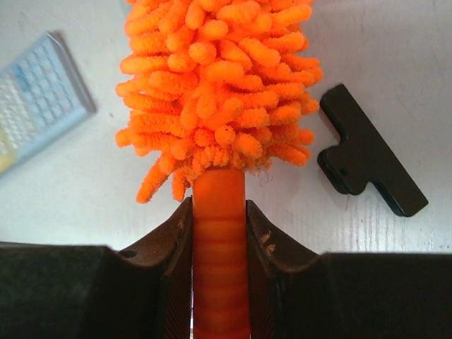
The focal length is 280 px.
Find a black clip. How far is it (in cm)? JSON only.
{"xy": [363, 159], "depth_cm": 18.4}
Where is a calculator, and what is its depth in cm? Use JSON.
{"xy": [46, 99], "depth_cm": 24.3}
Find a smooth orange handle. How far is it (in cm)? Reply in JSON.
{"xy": [220, 266], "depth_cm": 11.6}
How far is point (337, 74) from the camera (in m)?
0.20
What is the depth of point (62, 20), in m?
0.25
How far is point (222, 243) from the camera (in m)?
0.12
